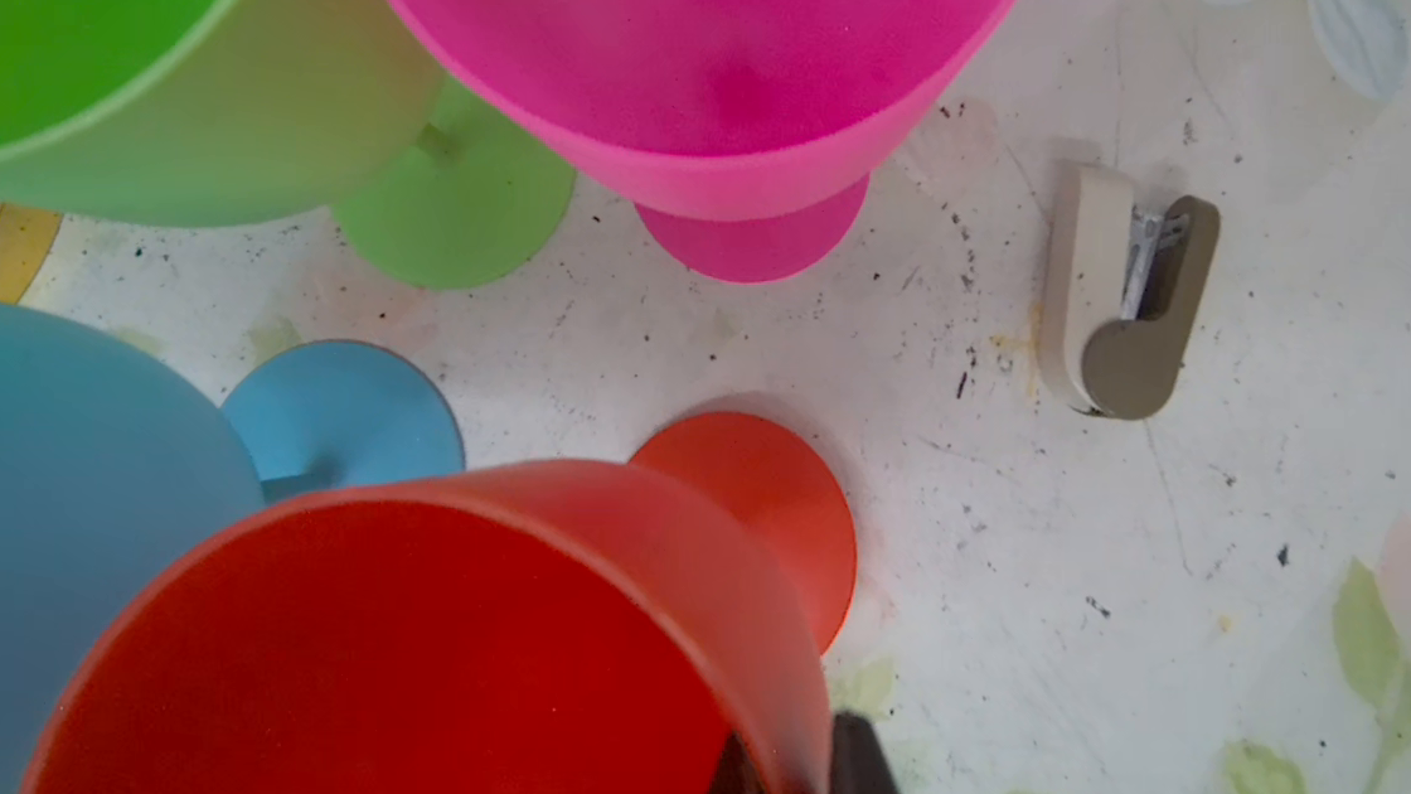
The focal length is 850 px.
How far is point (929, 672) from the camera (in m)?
0.249
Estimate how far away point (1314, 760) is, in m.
0.252
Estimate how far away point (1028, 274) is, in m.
0.261
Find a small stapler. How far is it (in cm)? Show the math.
Position in the image: (1126, 260)
Opposite edges: (1098, 415), (1140, 209)
Size in pixels = sqrt((1140 - 1098)^2 + (415 - 209)^2) = 210 px
Physical size: about 5.7 cm
Depth = focal length * physical size / size in pixels = 850 * 5.7 / 210 = 23.1 cm
